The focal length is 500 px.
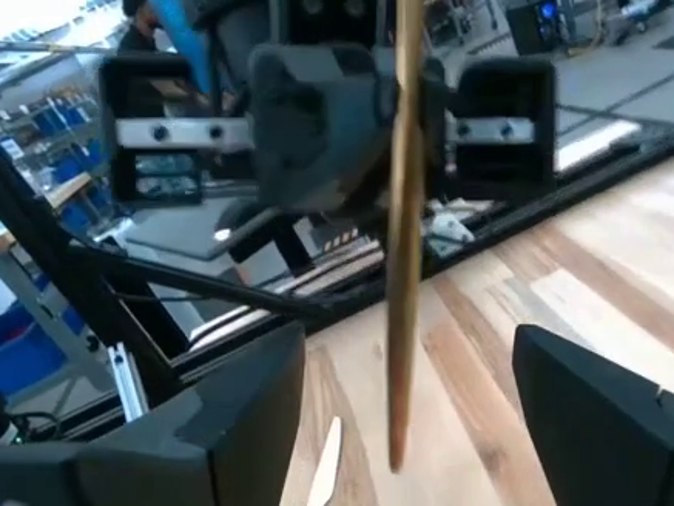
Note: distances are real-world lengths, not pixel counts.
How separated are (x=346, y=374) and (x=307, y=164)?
40.6 cm

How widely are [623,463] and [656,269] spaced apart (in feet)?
1.595

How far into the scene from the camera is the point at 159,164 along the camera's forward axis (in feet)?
0.639

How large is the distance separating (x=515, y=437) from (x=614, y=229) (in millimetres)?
301

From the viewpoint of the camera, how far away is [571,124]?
3137mm

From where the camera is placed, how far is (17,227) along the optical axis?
54.4 cm

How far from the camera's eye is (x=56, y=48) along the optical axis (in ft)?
16.248

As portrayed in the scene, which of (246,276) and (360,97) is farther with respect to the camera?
(246,276)

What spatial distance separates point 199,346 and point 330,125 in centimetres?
62.8

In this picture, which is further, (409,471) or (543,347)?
(409,471)

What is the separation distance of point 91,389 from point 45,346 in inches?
25.95

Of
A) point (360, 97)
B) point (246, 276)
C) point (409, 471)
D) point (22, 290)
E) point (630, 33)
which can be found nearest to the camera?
point (360, 97)

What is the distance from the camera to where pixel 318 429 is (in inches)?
19.51

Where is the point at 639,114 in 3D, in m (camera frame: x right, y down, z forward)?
(1.739, -0.795, 2.785)

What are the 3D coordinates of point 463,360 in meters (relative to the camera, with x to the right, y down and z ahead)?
(0.125, 0.106, 0.486)

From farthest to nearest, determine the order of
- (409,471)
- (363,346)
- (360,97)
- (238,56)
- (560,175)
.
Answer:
(560,175) → (363,346) → (409,471) → (238,56) → (360,97)

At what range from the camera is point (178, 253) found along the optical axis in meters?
1.042

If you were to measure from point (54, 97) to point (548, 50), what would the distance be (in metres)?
4.892

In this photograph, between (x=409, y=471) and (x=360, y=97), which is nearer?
(x=360, y=97)

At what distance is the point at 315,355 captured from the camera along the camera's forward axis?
2.012 ft

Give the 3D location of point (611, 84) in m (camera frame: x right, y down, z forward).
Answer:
(1.926, -1.185, 3.411)

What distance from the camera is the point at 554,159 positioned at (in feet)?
0.714

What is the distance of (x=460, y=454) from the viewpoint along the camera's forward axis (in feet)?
1.294
